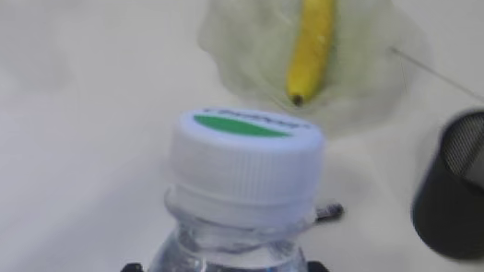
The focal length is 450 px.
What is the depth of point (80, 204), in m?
0.485
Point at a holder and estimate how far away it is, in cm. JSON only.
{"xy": [468, 199], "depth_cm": 33.8}
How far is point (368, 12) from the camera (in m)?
0.523
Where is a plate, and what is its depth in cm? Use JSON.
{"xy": [232, 22], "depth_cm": 57.2}
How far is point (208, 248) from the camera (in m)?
0.100
